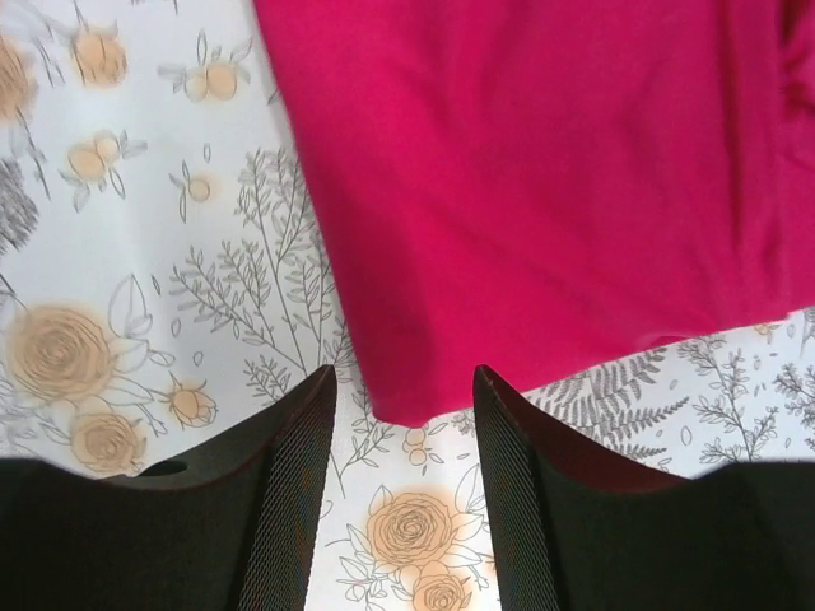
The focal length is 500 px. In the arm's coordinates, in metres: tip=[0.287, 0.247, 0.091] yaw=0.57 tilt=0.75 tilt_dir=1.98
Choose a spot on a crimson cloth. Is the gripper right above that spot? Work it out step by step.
Crimson cloth: at (562, 187)
Going straight down, the gripper lands at: (384, 338)
Gap right in the image ≈ 0.073 m
Gap up in the image ≈ 0.062 m
Image right, in the arm's axes = (cos(yaw), sin(yaw)) = (cos(0.57), sin(0.57)) = (0.842, 0.540)
Image up, in the arm's axes = (-sin(yaw), cos(yaw)) = (-0.540, 0.842)
Move = gap right · image right + gap up · image up = 0.073 · (0.842, 0.540) + 0.062 · (-0.540, 0.842) = (0.028, 0.092) m
New position = tip + move = (0.287, 0.247) + (0.028, 0.092) = (0.315, 0.339) m
Distance to move = √(0.028² + 0.092²) = 0.096 m
Lined up (within 0.02 m)? 0.096 ≥ 0.02, so no
